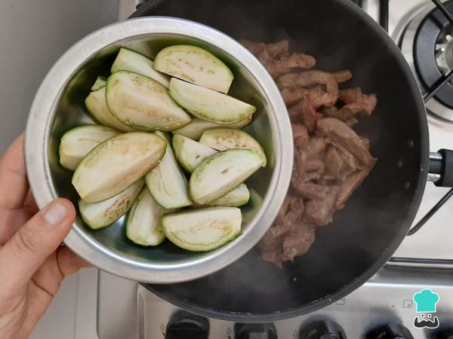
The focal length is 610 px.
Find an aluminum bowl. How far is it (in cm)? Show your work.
Pixel: (72, 112)
Opposite edges: (47, 74), (269, 225)
Apparent span = √((269 - 47)² + (225 - 74)²) = 268 px
Physical span ≈ 18.1 cm
Depth = focal length × physical span / apparent span = 610 × 18.1 / 268 = 41.2 cm
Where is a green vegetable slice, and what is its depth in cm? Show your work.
Pixel: (117, 164)
Opposite edges: (76, 189), (162, 138)
Apparent span = √((162 - 76)² + (189 - 138)²) = 100 px
Physical span ≈ 6.5 cm
Depth = focal length × physical span / apparent span = 610 × 6.5 / 100 = 39.6 cm
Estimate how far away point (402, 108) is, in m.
0.48
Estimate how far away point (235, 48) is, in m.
0.41
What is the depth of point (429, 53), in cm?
48.1
